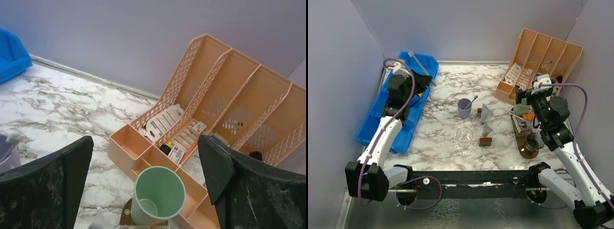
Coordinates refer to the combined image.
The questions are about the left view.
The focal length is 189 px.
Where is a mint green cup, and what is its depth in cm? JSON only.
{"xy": [158, 193], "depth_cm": 38.3}
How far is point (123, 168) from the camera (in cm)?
46.4
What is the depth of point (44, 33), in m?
0.621
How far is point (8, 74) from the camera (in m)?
0.552
